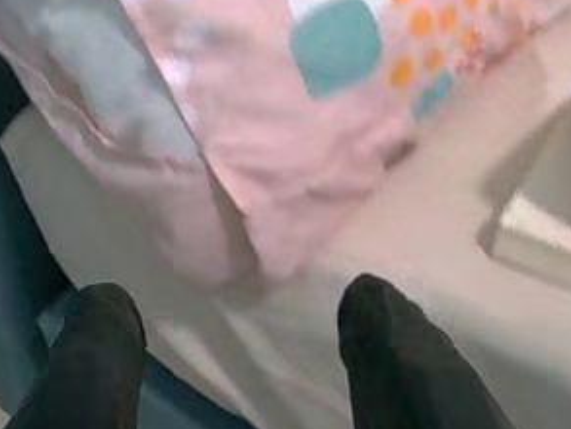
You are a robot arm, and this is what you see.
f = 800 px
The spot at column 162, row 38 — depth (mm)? It's about 354 mm away.
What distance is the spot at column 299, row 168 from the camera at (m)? The spot at column 299, row 168 sits about 0.39 m away.
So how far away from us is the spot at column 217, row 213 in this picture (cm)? It's 38 cm away.
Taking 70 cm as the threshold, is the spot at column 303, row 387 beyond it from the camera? No
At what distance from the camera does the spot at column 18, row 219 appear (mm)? Its depth is about 585 mm.
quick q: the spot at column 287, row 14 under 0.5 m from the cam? Yes
